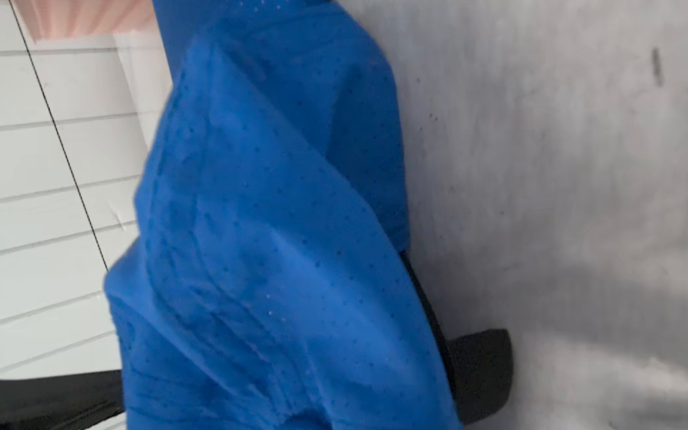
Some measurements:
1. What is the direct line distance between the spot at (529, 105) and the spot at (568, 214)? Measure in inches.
About 0.9 in.
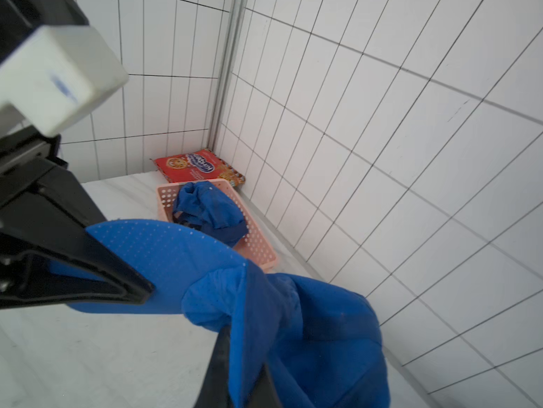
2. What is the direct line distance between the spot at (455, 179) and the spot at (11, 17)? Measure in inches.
About 21.3 in.
